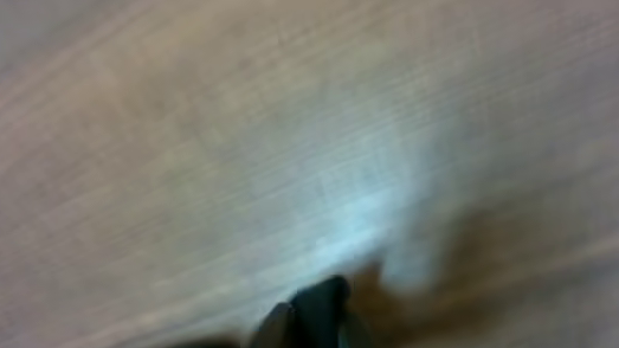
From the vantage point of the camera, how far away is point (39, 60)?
0.18m

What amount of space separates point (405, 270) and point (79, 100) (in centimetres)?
15.3

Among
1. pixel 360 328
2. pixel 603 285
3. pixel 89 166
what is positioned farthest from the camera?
pixel 89 166

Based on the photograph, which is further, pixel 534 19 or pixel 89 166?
pixel 89 166

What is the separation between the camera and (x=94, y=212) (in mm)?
158

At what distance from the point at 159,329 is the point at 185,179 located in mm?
57

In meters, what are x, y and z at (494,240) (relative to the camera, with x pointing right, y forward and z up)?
(0.056, 0.114, -0.020)

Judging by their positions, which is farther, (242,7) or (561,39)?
(242,7)

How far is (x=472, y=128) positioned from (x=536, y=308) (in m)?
0.06

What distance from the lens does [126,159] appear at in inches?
6.18

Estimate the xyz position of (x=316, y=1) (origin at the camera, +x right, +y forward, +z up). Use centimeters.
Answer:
(0.3, 14.3, 6.4)

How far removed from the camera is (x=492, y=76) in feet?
0.40

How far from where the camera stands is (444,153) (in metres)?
0.12

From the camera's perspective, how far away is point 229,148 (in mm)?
144

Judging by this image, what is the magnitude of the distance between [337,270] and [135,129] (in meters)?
0.10

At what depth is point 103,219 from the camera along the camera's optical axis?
156 mm

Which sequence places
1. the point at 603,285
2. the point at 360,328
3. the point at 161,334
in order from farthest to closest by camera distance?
1. the point at 161,334
2. the point at 603,285
3. the point at 360,328

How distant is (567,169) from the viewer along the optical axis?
0.367ft

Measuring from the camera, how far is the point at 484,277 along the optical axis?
0.373ft

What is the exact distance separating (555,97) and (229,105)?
110 millimetres

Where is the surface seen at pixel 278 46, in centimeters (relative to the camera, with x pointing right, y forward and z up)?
(-1.1, 14.5, 4.8)

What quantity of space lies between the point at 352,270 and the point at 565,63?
92 millimetres
